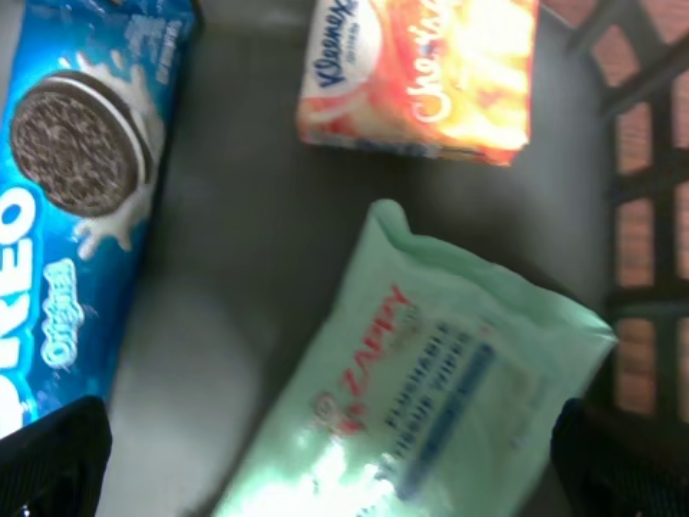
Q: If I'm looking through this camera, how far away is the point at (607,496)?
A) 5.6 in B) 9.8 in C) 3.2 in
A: C
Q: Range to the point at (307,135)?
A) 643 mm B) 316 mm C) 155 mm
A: C
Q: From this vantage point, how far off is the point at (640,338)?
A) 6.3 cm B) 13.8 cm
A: B
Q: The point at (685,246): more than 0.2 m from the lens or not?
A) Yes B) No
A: B
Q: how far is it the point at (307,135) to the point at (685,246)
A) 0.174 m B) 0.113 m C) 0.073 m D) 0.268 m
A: B
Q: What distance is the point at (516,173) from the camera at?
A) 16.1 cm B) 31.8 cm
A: A
